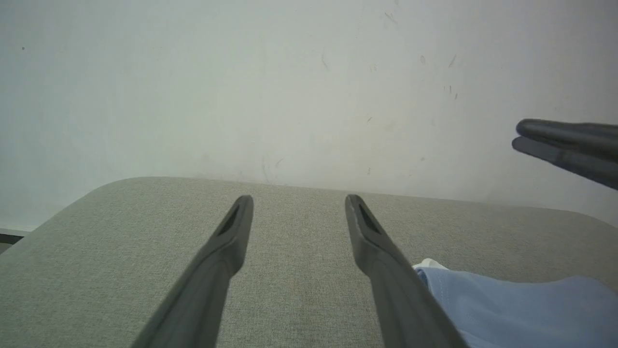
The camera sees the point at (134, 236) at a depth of 0.298m.
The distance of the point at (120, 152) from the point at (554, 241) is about 0.896m.
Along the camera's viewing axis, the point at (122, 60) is 0.490m out.
